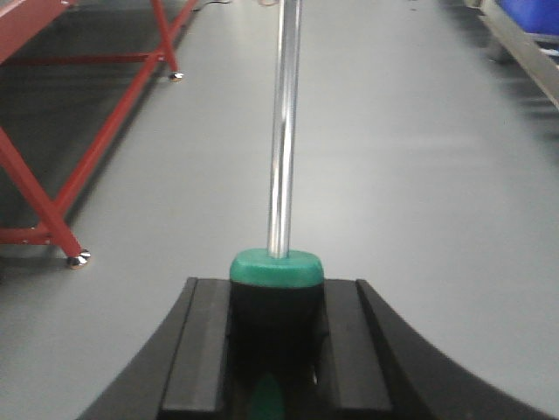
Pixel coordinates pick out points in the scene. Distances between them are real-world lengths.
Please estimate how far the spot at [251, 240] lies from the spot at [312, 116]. 2.8ft.
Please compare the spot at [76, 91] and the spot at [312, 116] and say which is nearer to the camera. The spot at [312, 116].
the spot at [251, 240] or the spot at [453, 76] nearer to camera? The spot at [251, 240].
